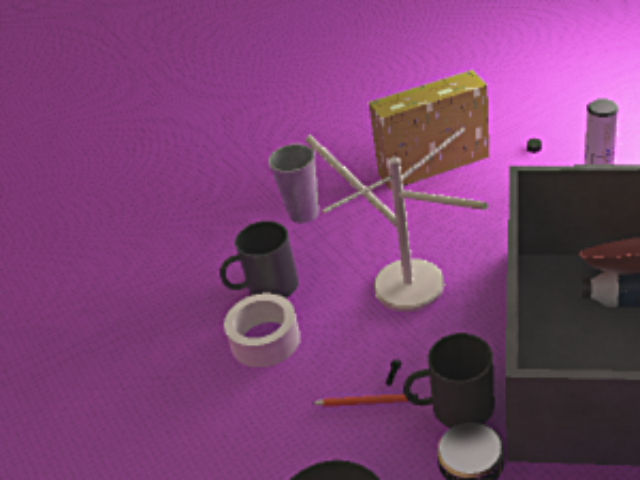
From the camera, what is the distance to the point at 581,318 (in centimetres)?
128.9

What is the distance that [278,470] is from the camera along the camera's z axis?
3.876ft

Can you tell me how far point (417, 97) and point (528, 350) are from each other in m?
0.49

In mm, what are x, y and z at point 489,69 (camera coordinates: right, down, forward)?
(347, -349, 1831)

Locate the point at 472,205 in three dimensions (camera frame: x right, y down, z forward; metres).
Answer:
(0.197, -0.044, 1.153)

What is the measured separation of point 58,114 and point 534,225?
1.07 m

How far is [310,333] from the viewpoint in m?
1.36

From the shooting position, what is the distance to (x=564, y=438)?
3.550 feet

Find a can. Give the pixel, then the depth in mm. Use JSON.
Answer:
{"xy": [470, 453], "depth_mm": 1111}

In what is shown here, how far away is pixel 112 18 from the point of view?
88.14 inches

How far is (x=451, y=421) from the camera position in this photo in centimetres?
117.5

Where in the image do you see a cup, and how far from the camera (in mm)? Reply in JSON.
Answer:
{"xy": [297, 182], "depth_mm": 1376}

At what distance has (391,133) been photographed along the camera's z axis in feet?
4.95

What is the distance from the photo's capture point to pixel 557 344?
1.26 m
